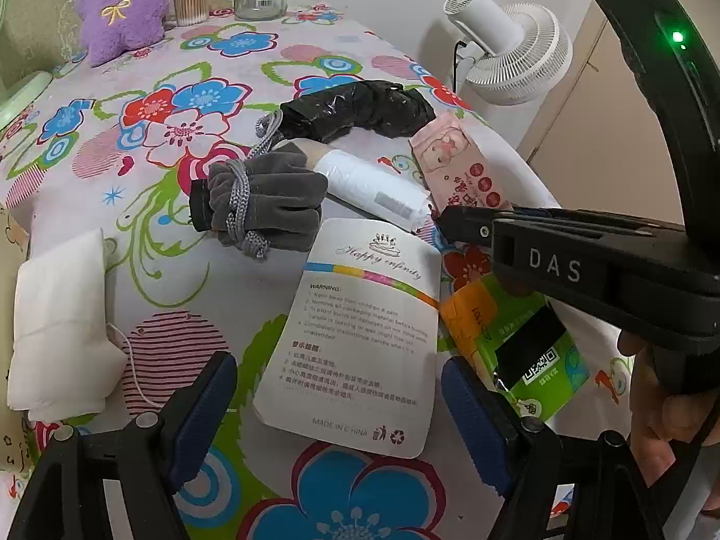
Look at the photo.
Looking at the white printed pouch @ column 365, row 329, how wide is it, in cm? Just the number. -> 6.7
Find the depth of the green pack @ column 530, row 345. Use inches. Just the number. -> 4.7
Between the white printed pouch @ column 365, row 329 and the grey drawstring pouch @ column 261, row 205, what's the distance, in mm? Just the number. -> 67
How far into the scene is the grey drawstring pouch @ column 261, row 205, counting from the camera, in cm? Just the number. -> 12.8
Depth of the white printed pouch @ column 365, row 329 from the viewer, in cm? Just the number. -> 12.8
